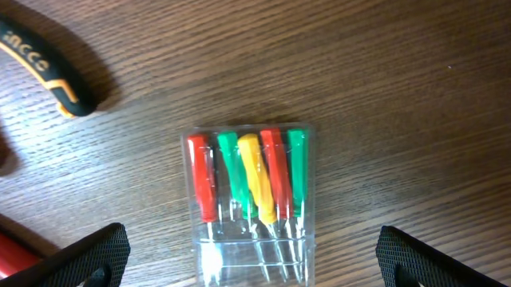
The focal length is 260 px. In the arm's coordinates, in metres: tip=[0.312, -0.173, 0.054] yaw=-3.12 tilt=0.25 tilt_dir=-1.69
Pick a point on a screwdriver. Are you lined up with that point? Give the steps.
Screwdriver: at (259, 186)
Where the gripper would land: (249, 182)
Offset right in the picture ≈ 0.006 m
Offset up in the picture ≈ -0.002 m
Picture right, in the arm's axes = (cos(yaw), sin(yaw)) = (cos(-3.12), sin(-3.12)) = (-1.000, -0.022)
Picture up, in the arm's axes = (-sin(yaw), cos(yaw)) = (0.022, -1.000)
Move = offset right × picture right + offset up × picture up = 0.006 × (-1.000, -0.022) + (-0.002) × (0.022, -1.000) = (-0.006, 0.002) m
Goal = tip + move = (0.312, -0.173) + (-0.006, 0.002) = (0.306, -0.171) m
Length of the move = √((-0.006)² + 0.002²) = 0.006 m
Lined up (within 0.02 m)? 0.006 < 0.02, so yes
